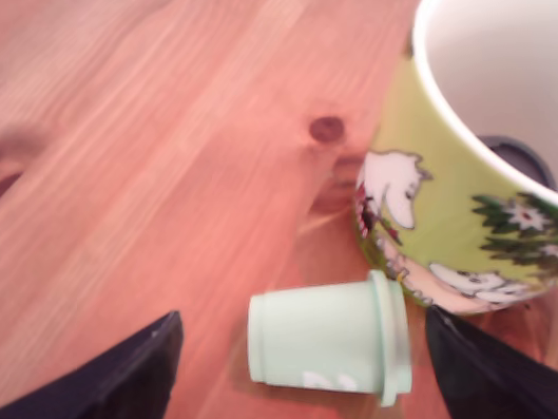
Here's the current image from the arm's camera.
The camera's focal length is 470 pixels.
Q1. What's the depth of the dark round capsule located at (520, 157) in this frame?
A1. 132 mm

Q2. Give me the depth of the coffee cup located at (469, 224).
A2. 109 mm

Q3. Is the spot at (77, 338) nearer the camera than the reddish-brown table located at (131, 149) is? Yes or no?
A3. yes

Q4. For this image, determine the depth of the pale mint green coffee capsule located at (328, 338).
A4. 125 mm

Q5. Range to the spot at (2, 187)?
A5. 161 mm

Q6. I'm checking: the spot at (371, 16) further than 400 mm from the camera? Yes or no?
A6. no

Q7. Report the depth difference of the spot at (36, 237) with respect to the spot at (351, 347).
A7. 32 mm

